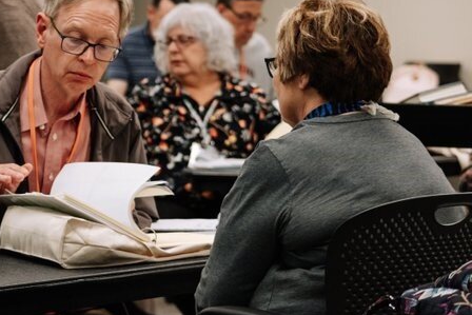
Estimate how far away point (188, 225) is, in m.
2.734
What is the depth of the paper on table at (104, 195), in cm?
239.1
